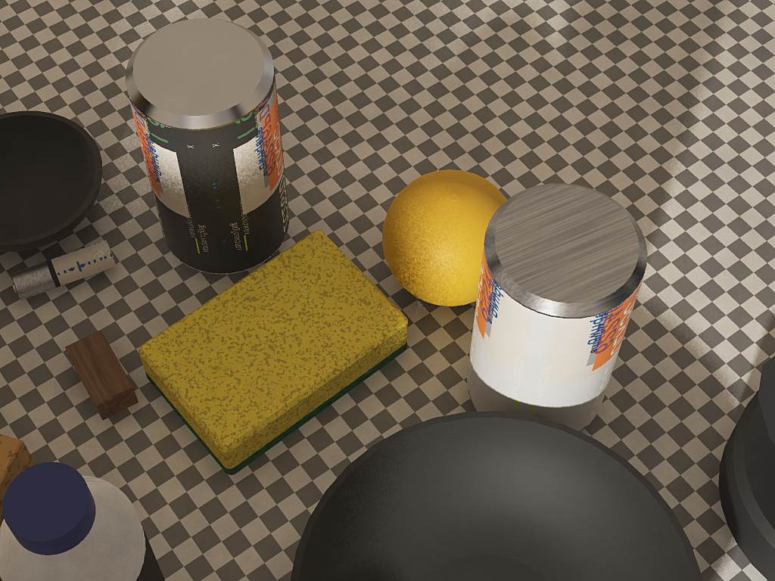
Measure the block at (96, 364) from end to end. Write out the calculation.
True size ≈ 4.0 cm
Opposite edges: (82, 338), (121, 410)
Apparent size = sqrt((121 - 82)^2 + (410 - 338)^2) = 82 px
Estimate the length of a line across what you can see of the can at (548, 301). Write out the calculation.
True size ≈ 6.3 cm
Opposite edges: (478, 288), (629, 318)
Apparent size = sqrt((629 - 478)^2 + (318 - 288)^2) = 154 px
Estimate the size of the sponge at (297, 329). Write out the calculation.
True size ≈ 11.1 cm
Opposite edges: (179, 416), (368, 279)
Apparent size = sqrt((368 - 179)^2 + (416 - 279)^2) = 233 px
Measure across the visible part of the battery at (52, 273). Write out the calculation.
True size ≈ 5.1 cm
Opposite edges: (13, 288), (112, 252)
Apparent size = sqrt((112 - 13)^2 + (288 - 252)^2) = 105 px
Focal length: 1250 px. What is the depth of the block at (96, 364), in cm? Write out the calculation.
Depth = focal length * true size / apparent size = 1250 * 4.0 / 82 = 61.0 cm
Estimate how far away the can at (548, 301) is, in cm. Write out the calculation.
Depth = focal length * true size / apparent size = 1250 * 6.3 / 154 = 51.1 cm
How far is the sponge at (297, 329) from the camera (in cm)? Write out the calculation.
Depth = focal length * true size / apparent size = 1250 * 11.1 / 233 = 59.5 cm
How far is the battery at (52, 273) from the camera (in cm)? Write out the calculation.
Depth = focal length * true size / apparent size = 1250 * 5.1 / 105 = 60.7 cm
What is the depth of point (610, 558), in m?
0.543
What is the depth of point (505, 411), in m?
0.566
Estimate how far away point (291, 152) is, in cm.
68.1
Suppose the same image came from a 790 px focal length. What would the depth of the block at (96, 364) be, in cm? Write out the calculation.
Depth = focal length * true size / apparent size = 790 * 4.0 / 82 = 38.5 cm
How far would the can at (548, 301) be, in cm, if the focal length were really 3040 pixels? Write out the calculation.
Depth = focal length * true size / apparent size = 3040 * 6.3 / 154 = 124.4 cm
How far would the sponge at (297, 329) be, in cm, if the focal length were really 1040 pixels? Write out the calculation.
Depth = focal length * true size / apparent size = 1040 * 11.1 / 233 = 49.5 cm
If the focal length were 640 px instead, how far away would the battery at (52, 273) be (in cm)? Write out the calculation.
Depth = focal length * true size / apparent size = 640 * 5.1 / 105 = 31.1 cm
